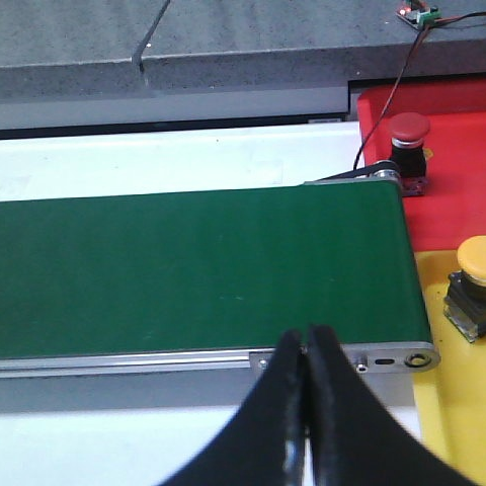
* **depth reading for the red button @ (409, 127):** 433 mm
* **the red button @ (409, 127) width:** 33 mm
